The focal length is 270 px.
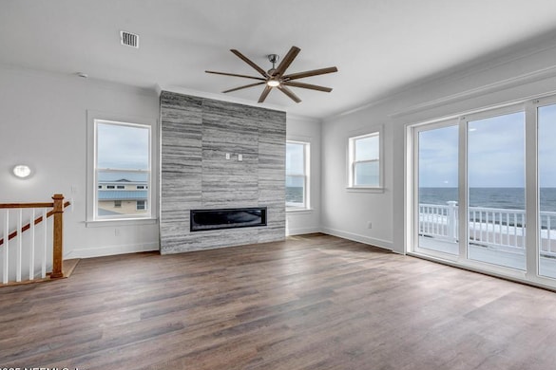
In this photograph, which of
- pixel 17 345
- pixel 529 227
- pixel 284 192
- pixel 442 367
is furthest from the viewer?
pixel 284 192

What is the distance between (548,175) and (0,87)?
7.57m

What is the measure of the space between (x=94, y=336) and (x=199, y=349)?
0.91 metres

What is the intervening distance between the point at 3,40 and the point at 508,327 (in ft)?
20.4

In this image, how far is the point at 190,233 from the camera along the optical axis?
16.5 feet

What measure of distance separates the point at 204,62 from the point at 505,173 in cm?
441

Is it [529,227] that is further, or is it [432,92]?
[432,92]

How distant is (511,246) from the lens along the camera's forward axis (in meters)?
4.22

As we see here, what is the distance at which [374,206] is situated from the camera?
5.44 meters

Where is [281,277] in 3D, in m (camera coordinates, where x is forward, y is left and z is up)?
(3.55, -0.06, -1.23)

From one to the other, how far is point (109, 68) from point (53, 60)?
668 mm

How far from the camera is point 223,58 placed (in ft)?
12.1

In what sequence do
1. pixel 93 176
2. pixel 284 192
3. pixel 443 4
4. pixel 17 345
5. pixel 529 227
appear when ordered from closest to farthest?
pixel 17 345 → pixel 443 4 → pixel 529 227 → pixel 93 176 → pixel 284 192

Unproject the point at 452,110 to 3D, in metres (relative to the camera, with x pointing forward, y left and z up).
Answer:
(3.99, -2.66, 1.13)

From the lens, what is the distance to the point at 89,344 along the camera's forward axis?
2.08 meters

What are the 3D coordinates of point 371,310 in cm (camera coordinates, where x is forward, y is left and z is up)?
(256, -91, -123)

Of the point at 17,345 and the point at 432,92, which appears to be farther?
the point at 432,92

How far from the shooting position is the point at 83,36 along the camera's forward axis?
325 centimetres

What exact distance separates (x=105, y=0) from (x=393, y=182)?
4.75m

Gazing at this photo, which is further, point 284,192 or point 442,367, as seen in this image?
point 284,192

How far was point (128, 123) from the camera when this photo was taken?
495 centimetres

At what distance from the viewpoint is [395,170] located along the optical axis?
490 centimetres

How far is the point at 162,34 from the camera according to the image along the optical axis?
3.18m
